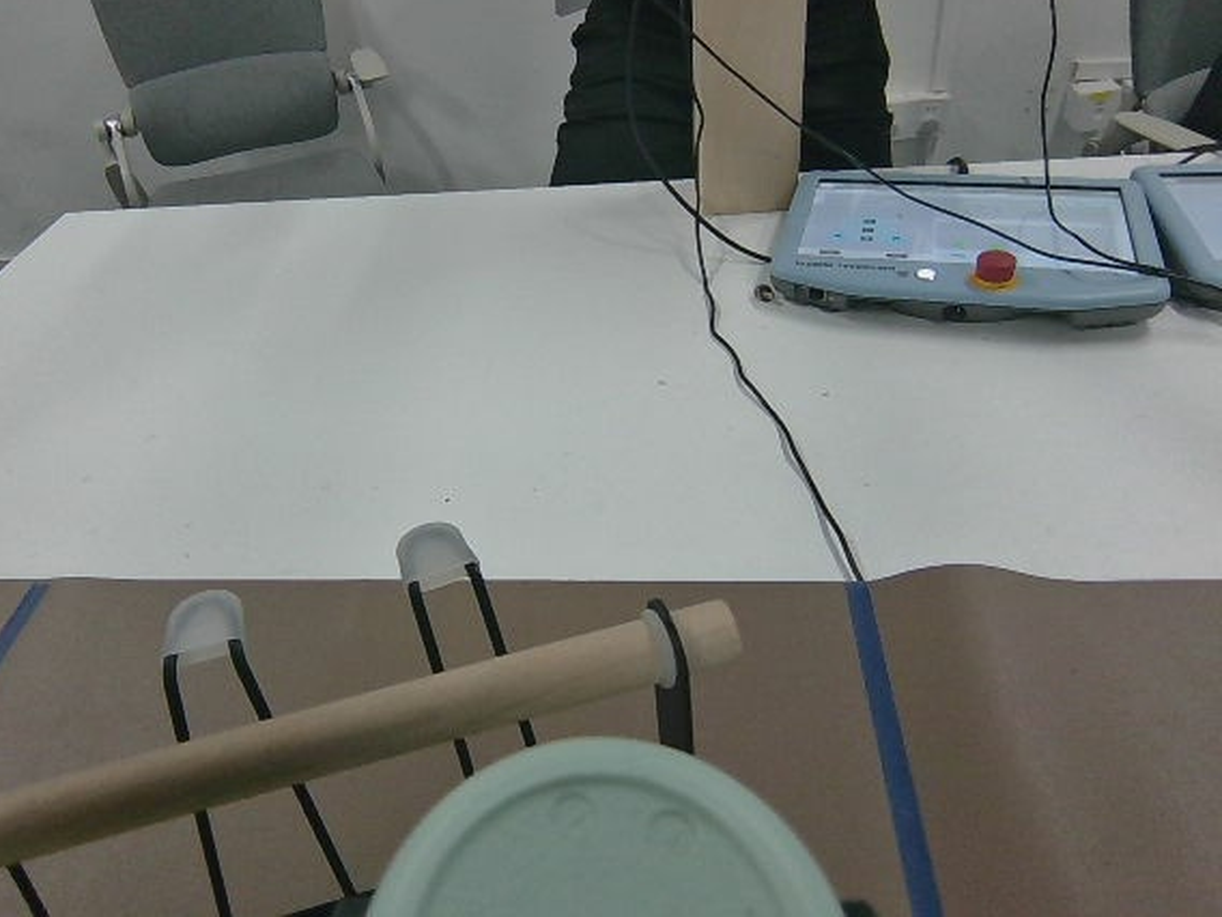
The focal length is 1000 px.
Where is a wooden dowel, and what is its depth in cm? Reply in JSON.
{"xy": [106, 799], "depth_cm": 19.8}
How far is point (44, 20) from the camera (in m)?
2.263
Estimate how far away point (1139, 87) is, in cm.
148.5
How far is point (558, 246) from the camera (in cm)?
99.0
